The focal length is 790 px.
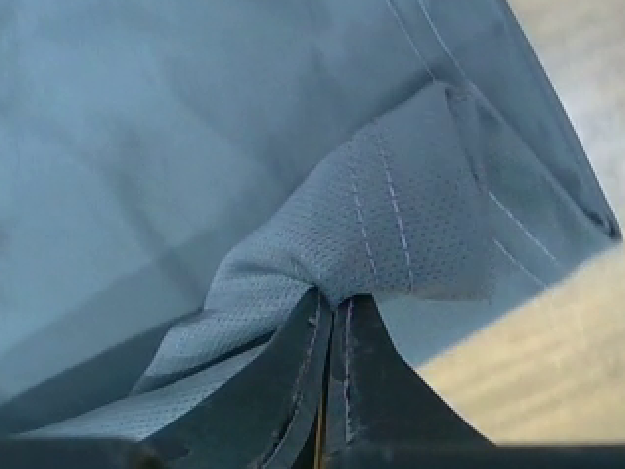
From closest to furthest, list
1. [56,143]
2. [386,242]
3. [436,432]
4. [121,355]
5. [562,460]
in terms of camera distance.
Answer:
[562,460] < [436,432] < [386,242] < [56,143] < [121,355]

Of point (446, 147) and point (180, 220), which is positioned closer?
point (446, 147)

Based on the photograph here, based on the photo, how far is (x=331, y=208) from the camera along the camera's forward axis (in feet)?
0.550

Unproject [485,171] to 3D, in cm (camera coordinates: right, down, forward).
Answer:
(4.0, -1.5, 17.9)

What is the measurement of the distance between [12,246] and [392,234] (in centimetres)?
10.1

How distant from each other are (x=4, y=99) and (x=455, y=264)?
0.367 feet

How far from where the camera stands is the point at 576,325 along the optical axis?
199 millimetres

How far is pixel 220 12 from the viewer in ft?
0.573

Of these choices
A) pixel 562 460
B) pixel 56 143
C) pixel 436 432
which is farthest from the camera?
pixel 56 143

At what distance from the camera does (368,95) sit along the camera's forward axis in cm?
18.0

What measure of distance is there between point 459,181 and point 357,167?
0.074ft

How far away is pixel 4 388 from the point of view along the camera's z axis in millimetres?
219

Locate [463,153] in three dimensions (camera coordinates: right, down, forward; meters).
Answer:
(0.033, -0.018, 0.170)

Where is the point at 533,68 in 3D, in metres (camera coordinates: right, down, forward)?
(0.050, -0.038, 0.172)

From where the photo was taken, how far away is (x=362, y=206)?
0.540ft

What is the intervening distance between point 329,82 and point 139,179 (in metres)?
0.052

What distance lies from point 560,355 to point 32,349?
0.459 ft

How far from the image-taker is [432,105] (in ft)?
0.568

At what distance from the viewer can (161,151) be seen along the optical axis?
189 mm

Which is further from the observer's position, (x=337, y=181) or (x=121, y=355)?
(x=121, y=355)

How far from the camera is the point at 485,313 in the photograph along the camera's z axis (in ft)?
0.648
